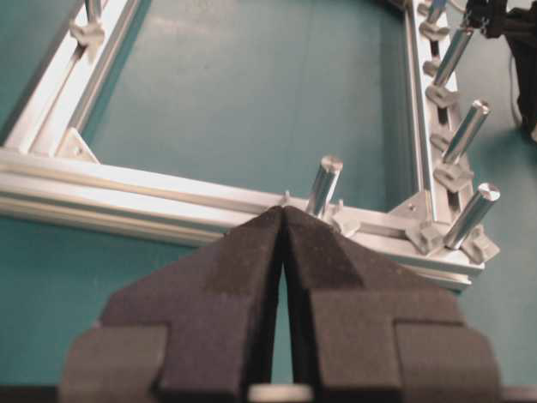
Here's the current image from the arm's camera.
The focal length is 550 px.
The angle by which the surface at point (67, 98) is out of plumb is 77°.
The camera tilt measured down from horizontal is 52°.
